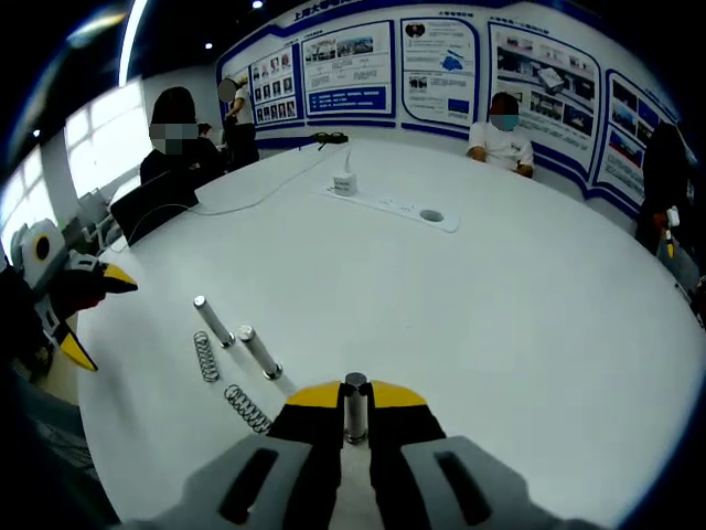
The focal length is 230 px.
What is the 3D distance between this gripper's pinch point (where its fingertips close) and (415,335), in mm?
85

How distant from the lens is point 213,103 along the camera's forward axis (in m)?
2.88

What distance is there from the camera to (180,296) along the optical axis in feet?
0.78

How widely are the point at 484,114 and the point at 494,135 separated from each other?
0.39m

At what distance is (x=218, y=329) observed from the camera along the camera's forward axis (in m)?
0.17

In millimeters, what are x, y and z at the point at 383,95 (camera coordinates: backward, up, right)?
(-1695, 1653, 245)

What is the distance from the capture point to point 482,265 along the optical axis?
264 millimetres

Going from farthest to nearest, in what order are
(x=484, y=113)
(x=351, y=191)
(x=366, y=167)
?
(x=484, y=113)
(x=366, y=167)
(x=351, y=191)

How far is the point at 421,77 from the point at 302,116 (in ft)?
5.18

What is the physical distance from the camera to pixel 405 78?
4.839 ft

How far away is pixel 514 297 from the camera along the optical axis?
0.22m

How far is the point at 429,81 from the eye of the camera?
138.0 centimetres

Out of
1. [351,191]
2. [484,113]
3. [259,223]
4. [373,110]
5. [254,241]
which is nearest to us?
[254,241]

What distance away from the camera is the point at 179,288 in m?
0.25

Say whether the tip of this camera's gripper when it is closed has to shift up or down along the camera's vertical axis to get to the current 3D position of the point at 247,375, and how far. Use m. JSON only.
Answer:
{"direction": "down", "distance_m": 0.024}

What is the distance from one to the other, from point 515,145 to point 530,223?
1.24 metres

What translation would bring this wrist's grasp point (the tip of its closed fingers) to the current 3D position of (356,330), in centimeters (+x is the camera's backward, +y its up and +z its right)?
(-7.6, 1.1, -0.4)

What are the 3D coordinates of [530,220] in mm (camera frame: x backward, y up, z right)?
(-367, 107, 350)

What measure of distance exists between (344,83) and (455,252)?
2.45 metres

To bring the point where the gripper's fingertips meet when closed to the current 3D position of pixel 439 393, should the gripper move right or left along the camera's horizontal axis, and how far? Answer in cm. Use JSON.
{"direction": "right", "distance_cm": 5.9}

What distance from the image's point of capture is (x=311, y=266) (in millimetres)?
270

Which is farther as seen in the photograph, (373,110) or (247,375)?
(373,110)

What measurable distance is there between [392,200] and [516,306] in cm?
28.0

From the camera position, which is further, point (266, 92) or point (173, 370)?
point (266, 92)

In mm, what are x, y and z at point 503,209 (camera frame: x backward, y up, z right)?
(-395, 131, 299)

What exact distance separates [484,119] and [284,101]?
8.054ft

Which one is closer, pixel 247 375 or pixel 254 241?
pixel 247 375
